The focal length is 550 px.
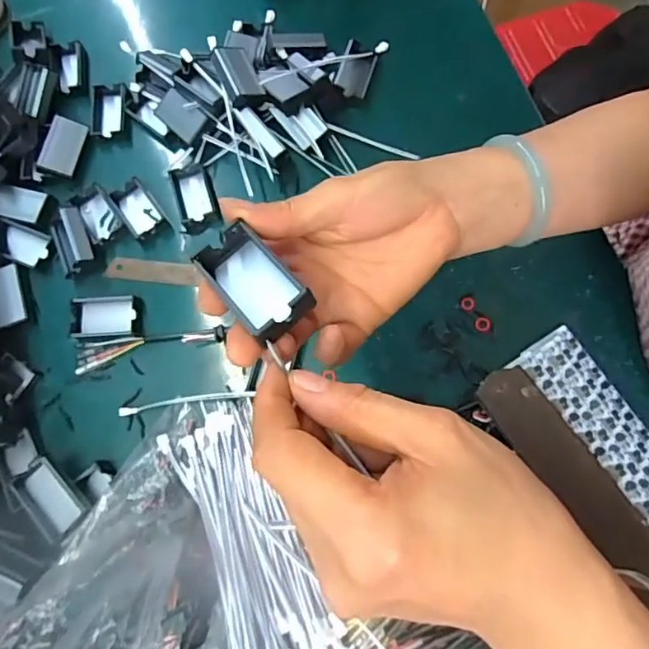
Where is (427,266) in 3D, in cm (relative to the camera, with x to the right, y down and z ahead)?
(5.4, -3.3, 28.5)

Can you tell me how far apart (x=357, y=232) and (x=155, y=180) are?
0.862ft

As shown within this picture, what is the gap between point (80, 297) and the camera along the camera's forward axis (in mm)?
437

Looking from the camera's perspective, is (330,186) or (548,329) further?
(548,329)

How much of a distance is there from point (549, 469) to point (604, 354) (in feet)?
0.362

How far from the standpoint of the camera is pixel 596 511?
13.12 inches

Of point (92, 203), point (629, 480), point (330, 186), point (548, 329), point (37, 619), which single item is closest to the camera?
point (330, 186)

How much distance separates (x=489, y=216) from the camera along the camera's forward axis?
0.979 ft

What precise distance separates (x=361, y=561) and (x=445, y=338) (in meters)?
0.268

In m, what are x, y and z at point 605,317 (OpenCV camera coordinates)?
(0.206, -0.009, 0.406)

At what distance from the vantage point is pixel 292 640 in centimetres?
34.5

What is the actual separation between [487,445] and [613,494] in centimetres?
19.2

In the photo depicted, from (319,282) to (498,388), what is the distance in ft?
0.488

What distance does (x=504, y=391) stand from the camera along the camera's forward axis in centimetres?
35.5

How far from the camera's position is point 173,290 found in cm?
43.9

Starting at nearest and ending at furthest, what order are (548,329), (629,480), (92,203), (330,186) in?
(330,186) → (629,480) → (548,329) → (92,203)

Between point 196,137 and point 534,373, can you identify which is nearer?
point 534,373

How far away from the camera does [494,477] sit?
18.7 cm

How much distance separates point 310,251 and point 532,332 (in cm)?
21.1

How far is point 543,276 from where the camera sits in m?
0.419

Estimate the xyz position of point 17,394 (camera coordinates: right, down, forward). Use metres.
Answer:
(-0.228, 0.048, 0.416)

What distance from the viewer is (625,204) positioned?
34.3cm

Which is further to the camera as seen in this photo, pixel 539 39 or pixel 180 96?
pixel 539 39
